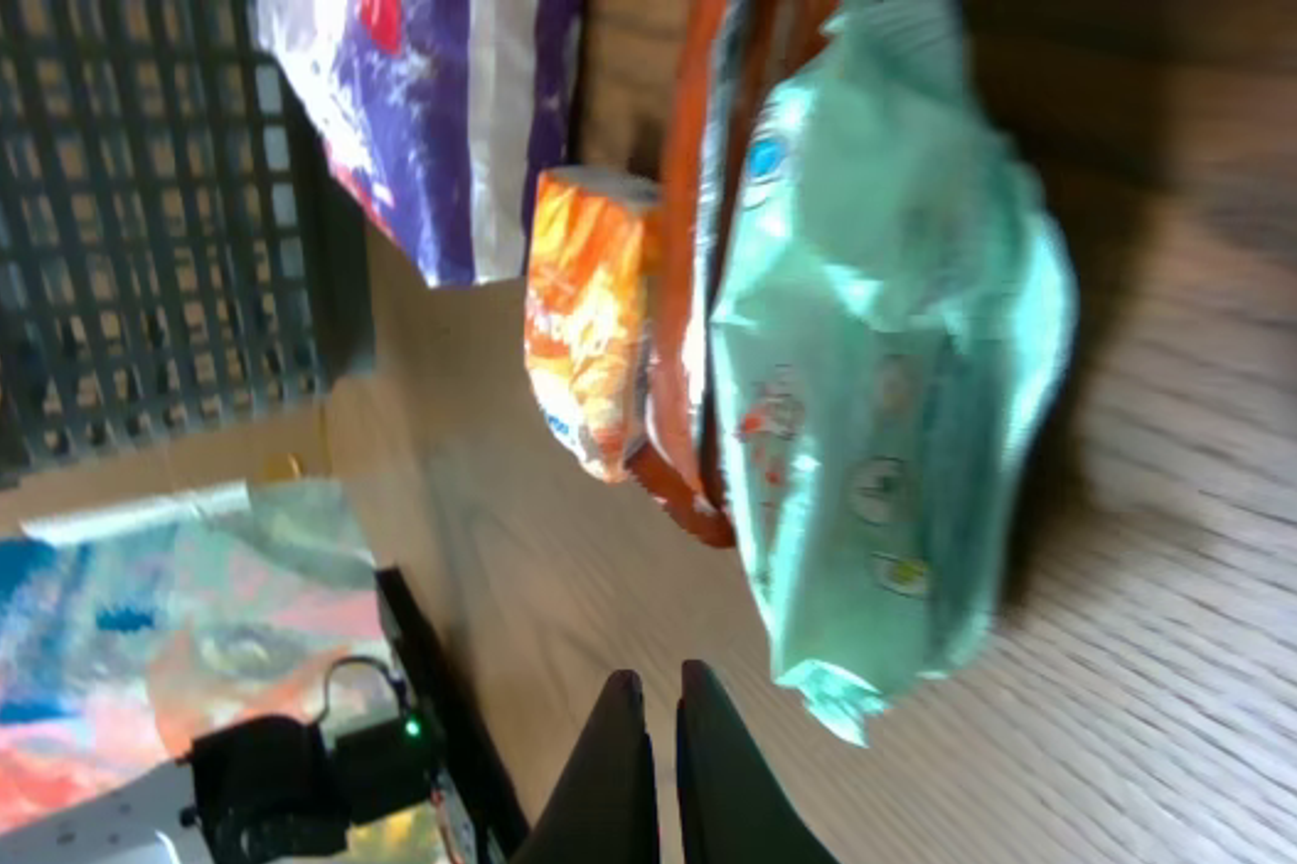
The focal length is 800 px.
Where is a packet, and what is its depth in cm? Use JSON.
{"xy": [889, 333], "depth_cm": 10.8}
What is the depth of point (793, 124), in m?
0.097
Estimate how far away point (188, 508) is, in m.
0.981
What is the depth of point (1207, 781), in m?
0.115
